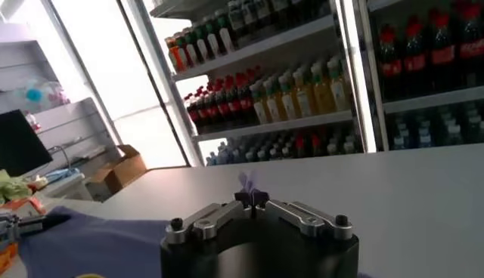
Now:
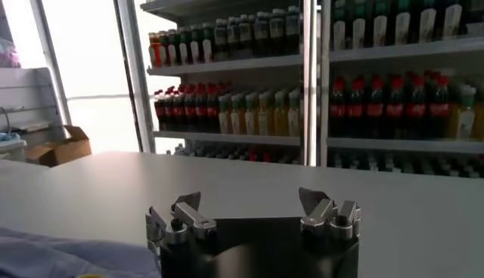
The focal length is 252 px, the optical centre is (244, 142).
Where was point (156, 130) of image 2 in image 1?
[196, 134]
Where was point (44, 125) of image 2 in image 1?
[101, 149]
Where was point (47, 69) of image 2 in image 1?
[90, 98]
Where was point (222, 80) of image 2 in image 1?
[250, 66]
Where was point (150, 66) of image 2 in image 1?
[174, 72]
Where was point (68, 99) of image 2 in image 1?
[114, 120]
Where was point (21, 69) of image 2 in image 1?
[71, 104]
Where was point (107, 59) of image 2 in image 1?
[137, 74]
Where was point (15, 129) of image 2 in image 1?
[79, 159]
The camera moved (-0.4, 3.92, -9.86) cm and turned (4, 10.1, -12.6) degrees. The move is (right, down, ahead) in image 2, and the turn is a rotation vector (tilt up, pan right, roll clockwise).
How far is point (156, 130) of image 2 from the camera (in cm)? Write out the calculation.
Same point in image 1: (196, 134)
Lens distortion: small
Without the rotation = (196, 134) rotated by (-4, -10.1, 12.6) degrees = (149, 136)
Parallax in x = 149 - 156 = -7 px, too small to triangulate
Depth: about 150.9 cm
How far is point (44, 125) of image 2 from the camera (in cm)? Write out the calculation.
Same point in image 1: (101, 149)
Lens distortion: small
Without the rotation = (101, 149) rotated by (-4, -10.1, 12.6) degrees = (36, 128)
Parallax in x = 36 - 44 = -8 px, too small to triangulate
Depth: about 279.6 cm
